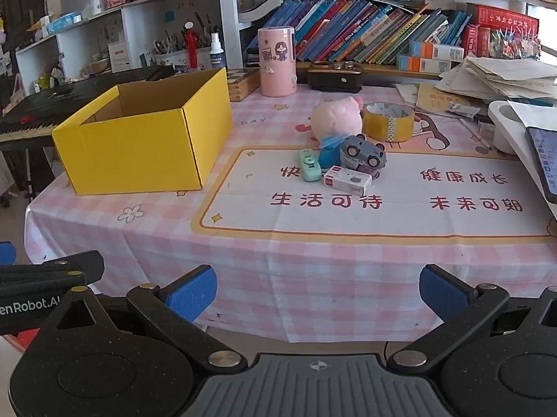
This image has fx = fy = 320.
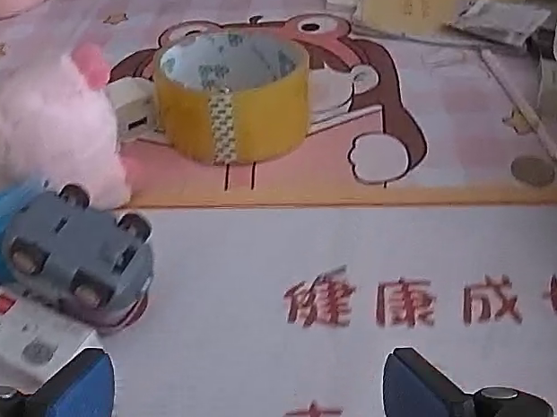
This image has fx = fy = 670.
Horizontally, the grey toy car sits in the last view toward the left.
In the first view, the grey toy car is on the right.
